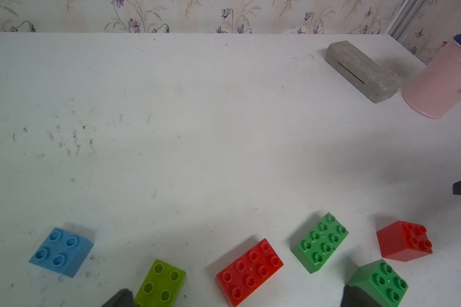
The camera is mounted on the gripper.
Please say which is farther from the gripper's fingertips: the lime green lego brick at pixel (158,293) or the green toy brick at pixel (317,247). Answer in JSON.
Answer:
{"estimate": "green toy brick"}
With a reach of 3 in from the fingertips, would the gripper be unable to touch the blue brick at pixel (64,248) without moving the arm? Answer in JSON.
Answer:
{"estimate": true}
